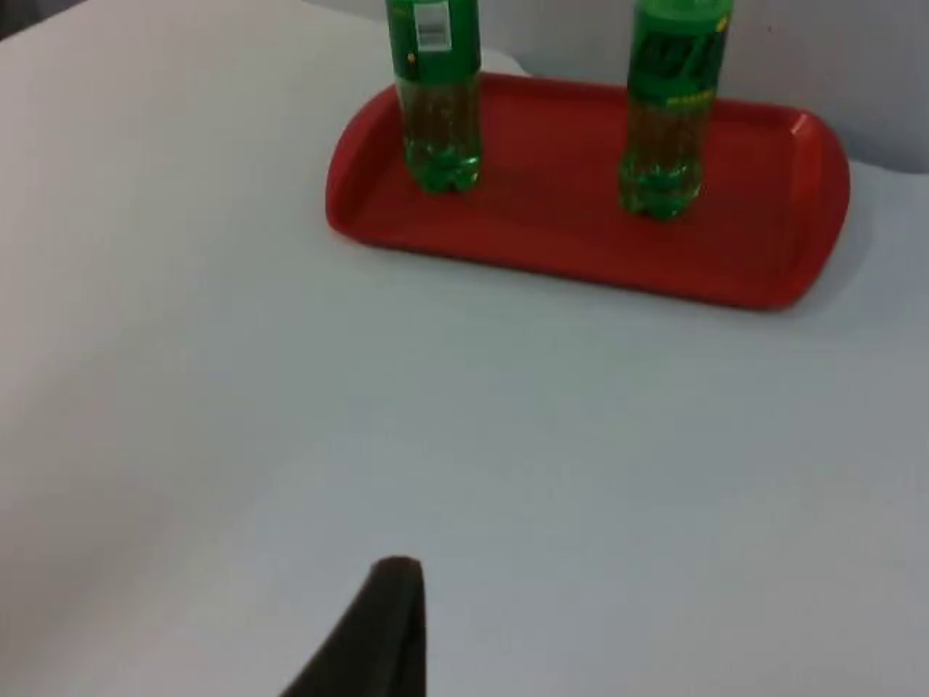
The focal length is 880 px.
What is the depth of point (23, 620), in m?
0.458
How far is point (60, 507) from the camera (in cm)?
50.7
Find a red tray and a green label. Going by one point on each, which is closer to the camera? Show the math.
Red tray: pixel (752, 243), depth ~ 64.7 cm
Green label: pixel (675, 66), depth ~ 58.0 cm
Compare the depths: 58.0 < 64.7
Answer: green label
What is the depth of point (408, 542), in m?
0.481
